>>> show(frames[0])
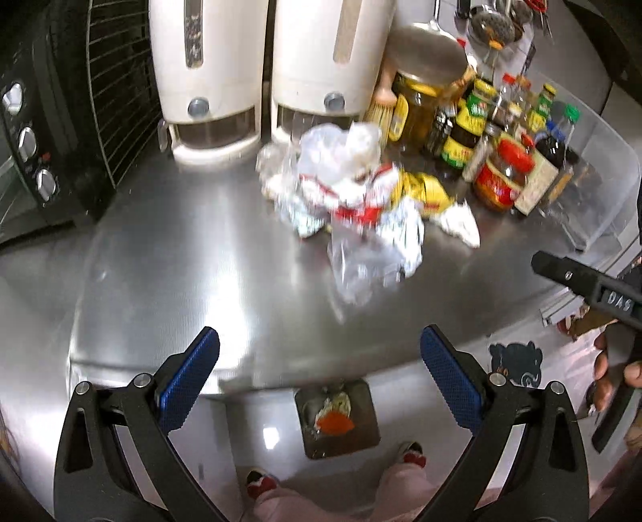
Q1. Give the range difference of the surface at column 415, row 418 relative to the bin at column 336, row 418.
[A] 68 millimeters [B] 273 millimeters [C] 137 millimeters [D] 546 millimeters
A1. [B] 273 millimeters

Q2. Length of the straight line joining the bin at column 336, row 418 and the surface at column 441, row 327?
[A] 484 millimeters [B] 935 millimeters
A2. [A] 484 millimeters

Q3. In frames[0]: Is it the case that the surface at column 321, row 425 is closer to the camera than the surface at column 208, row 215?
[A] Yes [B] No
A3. [B] No

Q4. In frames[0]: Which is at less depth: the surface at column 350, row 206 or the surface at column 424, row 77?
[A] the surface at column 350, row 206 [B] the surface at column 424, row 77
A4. [A] the surface at column 350, row 206

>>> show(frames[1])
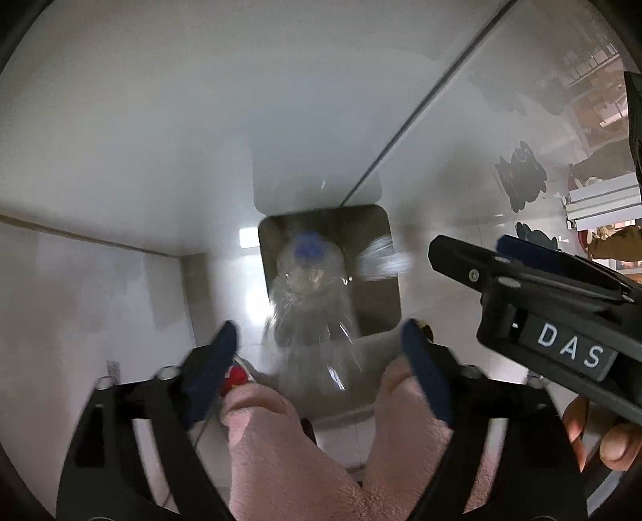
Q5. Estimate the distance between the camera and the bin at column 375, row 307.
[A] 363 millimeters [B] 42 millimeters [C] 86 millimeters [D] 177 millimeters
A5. [A] 363 millimeters

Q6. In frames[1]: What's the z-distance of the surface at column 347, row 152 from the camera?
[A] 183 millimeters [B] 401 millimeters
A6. [A] 183 millimeters

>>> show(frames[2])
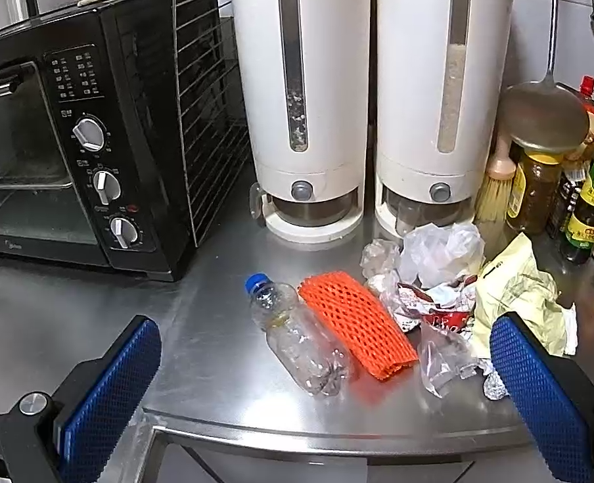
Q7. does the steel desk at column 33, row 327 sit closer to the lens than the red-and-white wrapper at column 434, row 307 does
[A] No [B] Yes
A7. [A] No

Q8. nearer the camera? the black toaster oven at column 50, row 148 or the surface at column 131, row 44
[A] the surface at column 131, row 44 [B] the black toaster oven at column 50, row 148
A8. [A] the surface at column 131, row 44

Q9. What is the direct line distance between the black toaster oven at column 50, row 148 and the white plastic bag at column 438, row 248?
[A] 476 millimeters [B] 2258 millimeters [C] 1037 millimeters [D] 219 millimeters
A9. [A] 476 millimeters

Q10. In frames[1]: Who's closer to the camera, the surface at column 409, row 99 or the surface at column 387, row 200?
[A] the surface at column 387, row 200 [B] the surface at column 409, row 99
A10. [B] the surface at column 409, row 99

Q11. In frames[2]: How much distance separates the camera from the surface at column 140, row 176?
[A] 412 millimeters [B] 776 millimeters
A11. [A] 412 millimeters

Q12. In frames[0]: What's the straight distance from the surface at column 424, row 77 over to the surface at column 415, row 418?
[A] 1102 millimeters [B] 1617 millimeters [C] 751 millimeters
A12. [A] 1102 millimeters

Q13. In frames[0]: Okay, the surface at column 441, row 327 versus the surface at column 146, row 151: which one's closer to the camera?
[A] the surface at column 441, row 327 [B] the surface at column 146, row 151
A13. [A] the surface at column 441, row 327

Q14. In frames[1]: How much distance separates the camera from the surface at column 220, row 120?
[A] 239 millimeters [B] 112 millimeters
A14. [B] 112 millimeters

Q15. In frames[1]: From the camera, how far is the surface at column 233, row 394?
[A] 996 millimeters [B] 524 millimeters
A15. [B] 524 millimeters

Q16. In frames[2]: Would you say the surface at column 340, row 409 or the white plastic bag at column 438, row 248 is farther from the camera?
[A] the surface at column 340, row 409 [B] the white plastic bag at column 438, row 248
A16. [B] the white plastic bag at column 438, row 248

